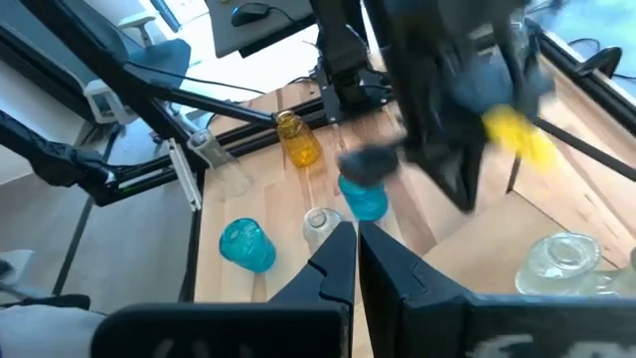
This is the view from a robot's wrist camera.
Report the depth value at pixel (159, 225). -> Approx. 1891 millimetres
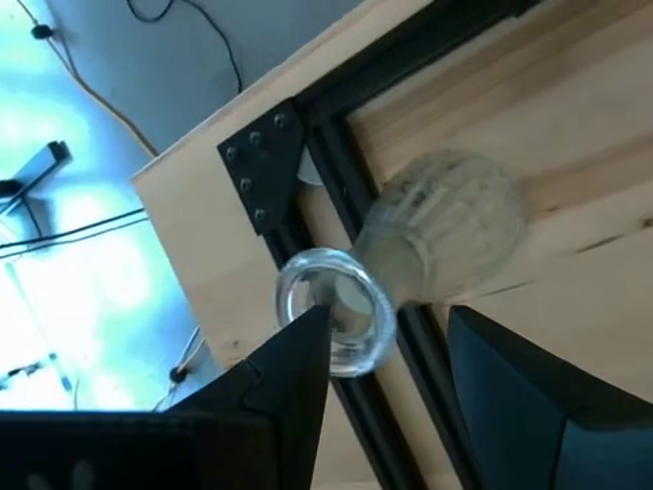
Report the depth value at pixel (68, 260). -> Approx. 1912 millimetres
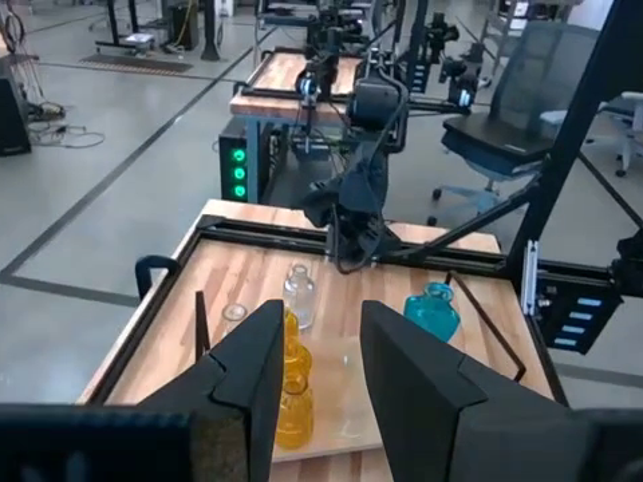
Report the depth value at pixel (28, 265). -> Approx. 2171 millimetres
